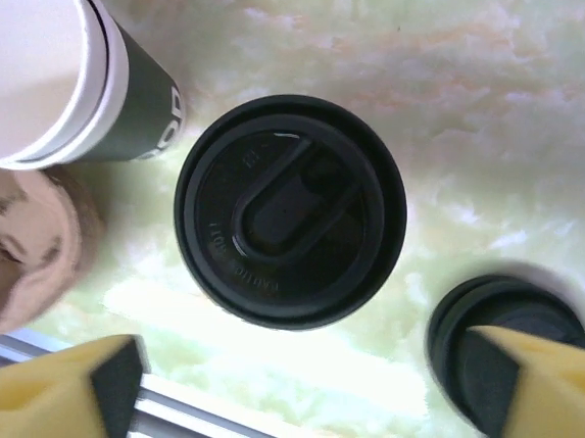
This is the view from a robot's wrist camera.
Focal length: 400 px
1. From the camera's view, to sweep the open cup at pixel 29,61 away from the gripper, do you sweep to the left?
yes
2. The arm nudges the open cup at pixel 29,61 directly toward the lidded cup at pixel 291,211. In which image direction does the open cup at pixel 29,61 move, left or right?
right
3. If a caption for this image read 'the lidded cup at pixel 291,211 is on the right, the spare lid at pixel 524,313 is on the left', would the caption contain an error?
yes
4. Ignoring the half of the frame that the spare lid at pixel 524,313 is missing from, which half remains to look at, right or left?
right
5. Relative to the spare lid at pixel 524,313, does the lidded cup at pixel 291,211 belong to the foreground or the background of the shot?
the foreground
6. Sorting the lidded cup at pixel 291,211 and the spare lid at pixel 524,313 by pixel row counted from the top, largest first, which ends up first in the list: the spare lid at pixel 524,313 or the lidded cup at pixel 291,211?
the spare lid
